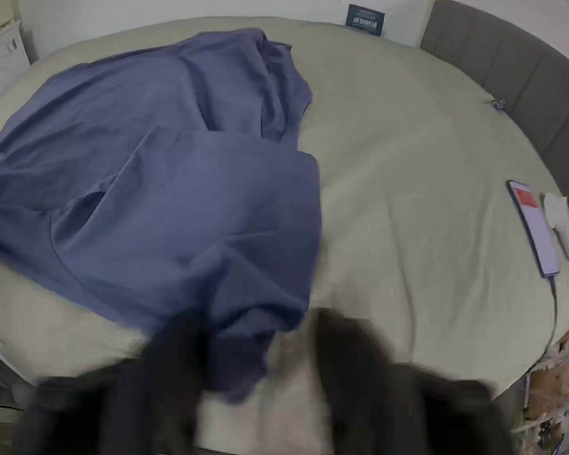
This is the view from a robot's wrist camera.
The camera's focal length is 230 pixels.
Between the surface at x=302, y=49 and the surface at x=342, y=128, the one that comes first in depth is the surface at x=342, y=128.
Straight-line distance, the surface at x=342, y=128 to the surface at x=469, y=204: 15.8 centimetres.
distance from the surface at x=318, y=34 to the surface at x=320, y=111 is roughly 36.3 centimetres
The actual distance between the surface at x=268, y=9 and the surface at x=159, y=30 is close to 48.6 centimetres.
